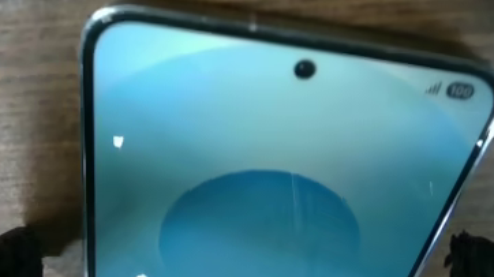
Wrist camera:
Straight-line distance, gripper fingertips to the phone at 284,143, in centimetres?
~3.1 cm.
